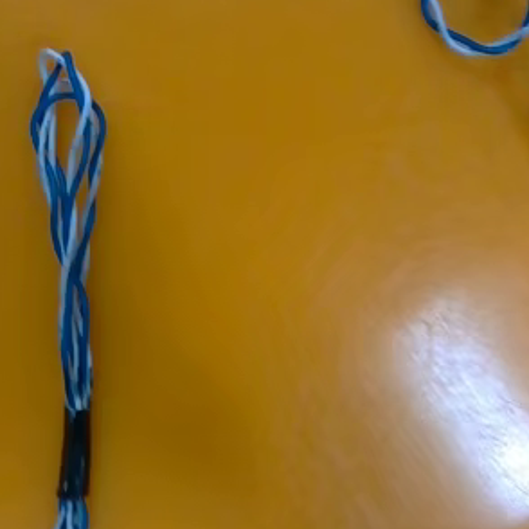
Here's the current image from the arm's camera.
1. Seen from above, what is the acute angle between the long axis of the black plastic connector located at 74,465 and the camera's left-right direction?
about 86 deg
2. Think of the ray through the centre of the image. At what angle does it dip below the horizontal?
about 76 deg
